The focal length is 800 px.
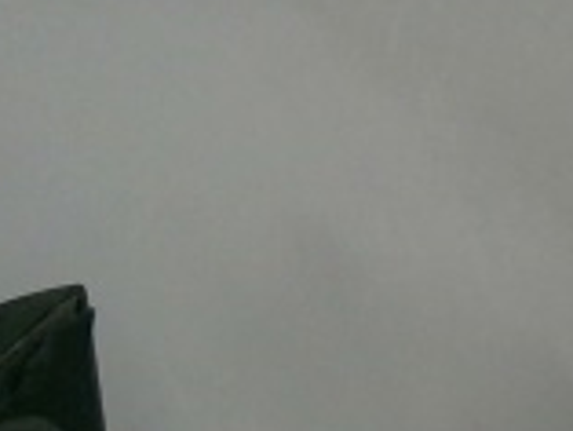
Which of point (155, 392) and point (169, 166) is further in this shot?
point (169, 166)

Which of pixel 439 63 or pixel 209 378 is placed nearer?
pixel 209 378

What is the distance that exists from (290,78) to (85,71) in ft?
0.168

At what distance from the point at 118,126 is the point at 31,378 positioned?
0.406ft

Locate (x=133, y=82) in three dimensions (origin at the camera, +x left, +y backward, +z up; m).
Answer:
(0.036, -0.201, 0.032)

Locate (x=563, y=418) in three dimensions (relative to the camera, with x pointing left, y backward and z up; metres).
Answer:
(-0.052, -0.140, -0.038)

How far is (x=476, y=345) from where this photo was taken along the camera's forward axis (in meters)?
0.151

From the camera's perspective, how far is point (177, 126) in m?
0.192

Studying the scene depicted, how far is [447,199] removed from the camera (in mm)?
168

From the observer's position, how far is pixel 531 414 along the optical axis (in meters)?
0.142

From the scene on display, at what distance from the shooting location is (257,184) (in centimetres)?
18.0

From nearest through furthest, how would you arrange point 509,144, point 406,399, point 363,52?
point 406,399
point 509,144
point 363,52

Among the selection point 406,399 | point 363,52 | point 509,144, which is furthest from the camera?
point 363,52

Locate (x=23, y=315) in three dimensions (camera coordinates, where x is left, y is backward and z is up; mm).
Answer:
(26, -84, -10)

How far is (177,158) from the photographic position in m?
0.188

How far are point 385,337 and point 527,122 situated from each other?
5.9 cm

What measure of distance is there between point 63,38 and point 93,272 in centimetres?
6.8

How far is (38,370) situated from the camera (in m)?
0.080

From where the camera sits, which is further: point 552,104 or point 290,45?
point 290,45

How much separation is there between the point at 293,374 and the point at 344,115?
62mm

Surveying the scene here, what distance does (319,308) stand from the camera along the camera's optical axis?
162mm

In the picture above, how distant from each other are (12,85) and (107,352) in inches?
3.05

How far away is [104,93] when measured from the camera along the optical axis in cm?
20.2
